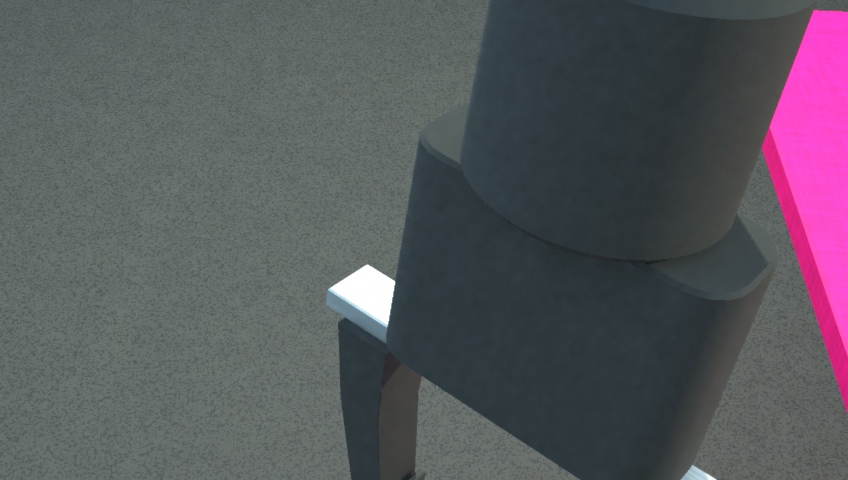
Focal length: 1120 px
Which is closest to the camera between pixel column 287, row 382 and pixel column 623, row 281? -> pixel column 623, row 281
Which is closest to the camera between pixel column 59, row 11 and pixel column 493, row 180? -> pixel column 493, row 180
Which is closest to the camera between pixel column 456, row 98 and pixel column 275, row 348? -> pixel column 275, row 348
If I drew a straight line from pixel column 493, row 180 to pixel column 275, row 348, how long would it be? -> 1.71 m
Let me know whether pixel column 202, row 143 is farther from the camera than 1.7 m. -> yes
